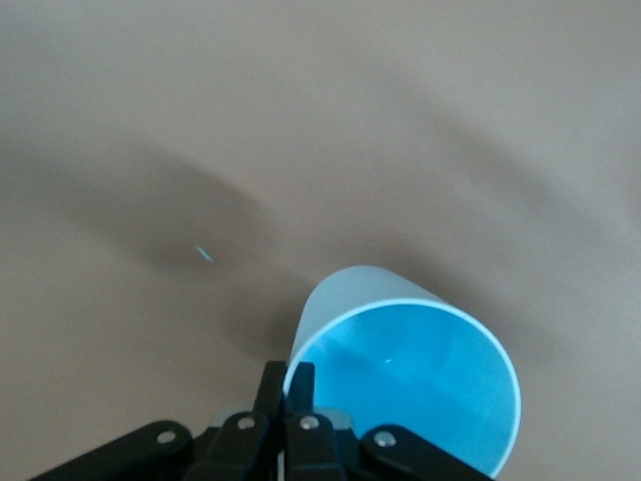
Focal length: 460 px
please estimate depth for pixel 445,234
Give it in centimetres. Digits only.
Answer: 36.8
please estimate depth for pixel 178,88
Give it in centimetres. Digits only.
Answer: 30.2
please estimate depth for pixel 208,454
Give it in centimetres. Digits only.
Answer: 10.2
please estimate depth for pixel 85,478
Give it in centimetres. Digits only.
Answer: 9.6
please estimate depth for pixel 268,346
Give it in centimetres. Digits only.
Answer: 36.7
please estimate depth for pixel 115,120
Give it in centimetres. Digits only.
Answer: 30.0
i need the depth for pixel 220,292
Give it in centimetres. Digits only.
Answer: 34.8
If you measured straight from pixel 178,88 to pixel 208,454 with a ruler, what would you get in centimetres? Digits only.
Answer: 25.9
